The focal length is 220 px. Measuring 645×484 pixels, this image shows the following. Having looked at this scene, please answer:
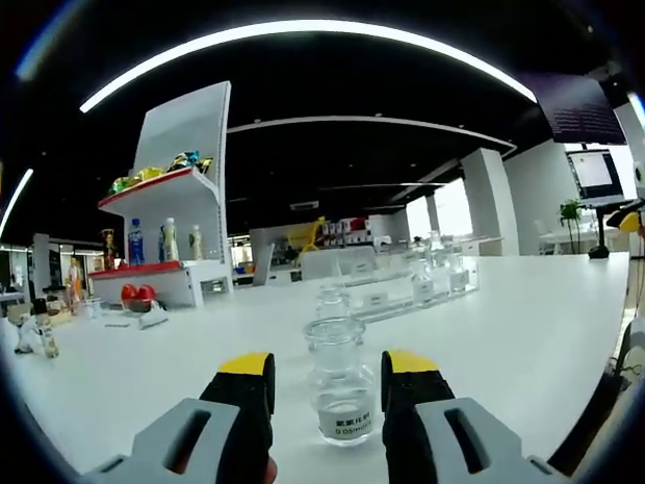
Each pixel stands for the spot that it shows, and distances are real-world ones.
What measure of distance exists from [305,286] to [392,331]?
70.0cm

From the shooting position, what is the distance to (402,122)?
2.796m

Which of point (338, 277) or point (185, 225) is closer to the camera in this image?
point (338, 277)

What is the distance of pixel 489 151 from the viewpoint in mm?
3328

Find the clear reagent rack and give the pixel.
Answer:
[403,289]

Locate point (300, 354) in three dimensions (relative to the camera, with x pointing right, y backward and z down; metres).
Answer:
(-0.032, -0.277, 0.156)

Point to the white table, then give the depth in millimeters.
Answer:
(507, 326), 207 millimeters

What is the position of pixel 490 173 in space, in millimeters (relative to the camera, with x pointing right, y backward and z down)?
(3322, -3272, -1387)

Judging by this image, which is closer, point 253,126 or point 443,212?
point 253,126

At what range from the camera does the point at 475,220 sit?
12.651 feet

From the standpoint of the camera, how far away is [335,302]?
0.229 meters

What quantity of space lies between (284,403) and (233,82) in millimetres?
2841

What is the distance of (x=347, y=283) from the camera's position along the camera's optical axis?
43.6 cm

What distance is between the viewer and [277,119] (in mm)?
2606

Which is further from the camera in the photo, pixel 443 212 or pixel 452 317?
pixel 443 212

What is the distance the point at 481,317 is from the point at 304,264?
104.6cm

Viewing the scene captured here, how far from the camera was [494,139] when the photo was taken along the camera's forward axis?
3028 mm

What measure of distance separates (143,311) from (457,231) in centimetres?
563.9

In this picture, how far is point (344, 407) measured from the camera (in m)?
0.106

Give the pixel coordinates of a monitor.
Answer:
(595,170)

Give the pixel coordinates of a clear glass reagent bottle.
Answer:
(340, 383)
